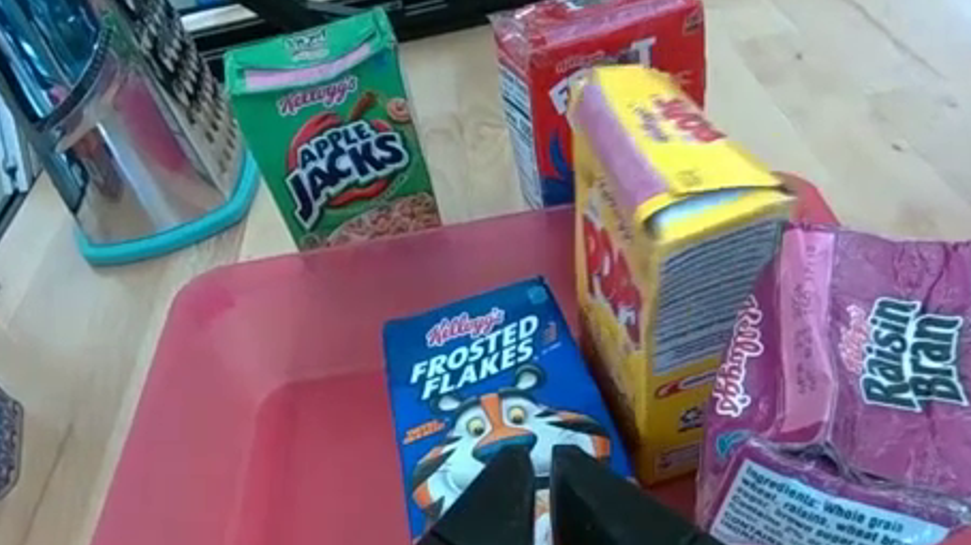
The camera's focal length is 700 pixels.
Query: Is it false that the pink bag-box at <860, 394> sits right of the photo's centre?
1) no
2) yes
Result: 1) no
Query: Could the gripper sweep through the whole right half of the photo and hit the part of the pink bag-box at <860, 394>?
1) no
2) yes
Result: 2) yes
